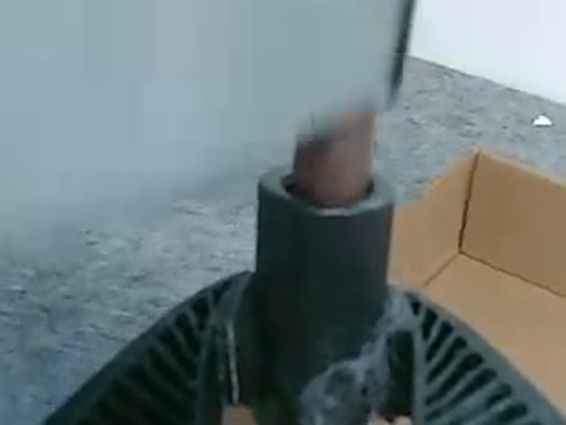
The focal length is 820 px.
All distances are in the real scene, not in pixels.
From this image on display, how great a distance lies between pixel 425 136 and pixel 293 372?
341 millimetres

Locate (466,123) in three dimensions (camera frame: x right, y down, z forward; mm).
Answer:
(102, -49, 452)

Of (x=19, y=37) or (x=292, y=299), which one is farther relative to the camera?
(x=292, y=299)

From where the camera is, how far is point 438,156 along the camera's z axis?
423 millimetres

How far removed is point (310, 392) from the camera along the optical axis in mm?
112

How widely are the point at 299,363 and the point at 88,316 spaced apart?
0.22 m

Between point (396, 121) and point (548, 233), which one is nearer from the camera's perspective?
point (548, 233)

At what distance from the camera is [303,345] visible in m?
0.11

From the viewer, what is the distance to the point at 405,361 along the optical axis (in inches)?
4.43

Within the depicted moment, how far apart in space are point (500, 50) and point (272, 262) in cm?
41.4

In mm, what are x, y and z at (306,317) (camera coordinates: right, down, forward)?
(3, 14, 110)

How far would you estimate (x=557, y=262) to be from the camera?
325 millimetres

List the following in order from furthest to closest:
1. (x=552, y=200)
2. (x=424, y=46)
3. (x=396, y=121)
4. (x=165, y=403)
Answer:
1. (x=424, y=46)
2. (x=396, y=121)
3. (x=552, y=200)
4. (x=165, y=403)

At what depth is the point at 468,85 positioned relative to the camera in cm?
49.3

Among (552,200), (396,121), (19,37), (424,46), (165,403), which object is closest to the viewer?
(19,37)

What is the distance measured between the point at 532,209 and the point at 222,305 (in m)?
0.23

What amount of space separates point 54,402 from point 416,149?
22.2 cm

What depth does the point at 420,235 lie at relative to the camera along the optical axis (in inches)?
12.34

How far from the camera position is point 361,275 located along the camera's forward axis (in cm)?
10.9

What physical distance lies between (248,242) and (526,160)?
0.16 meters

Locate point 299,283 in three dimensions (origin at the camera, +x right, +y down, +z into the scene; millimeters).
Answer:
(2, 9, 109)

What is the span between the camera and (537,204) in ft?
1.04

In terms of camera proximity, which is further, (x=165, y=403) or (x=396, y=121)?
(x=396, y=121)
